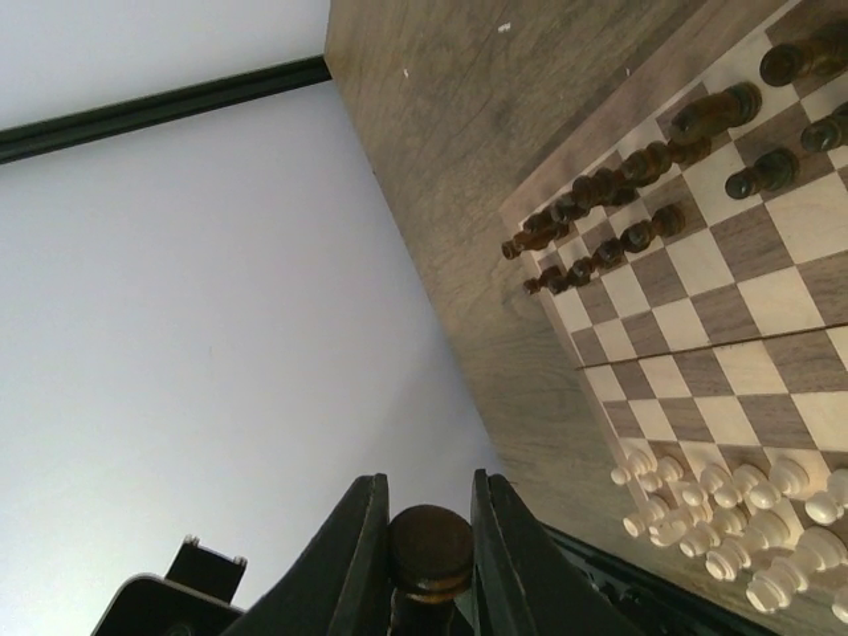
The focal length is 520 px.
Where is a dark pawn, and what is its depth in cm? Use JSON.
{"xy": [775, 168], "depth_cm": 20.1}
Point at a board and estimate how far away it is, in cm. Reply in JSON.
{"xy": [705, 345], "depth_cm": 27.9}
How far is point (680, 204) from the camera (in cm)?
25.9
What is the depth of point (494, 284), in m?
0.53
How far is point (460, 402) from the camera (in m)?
0.78
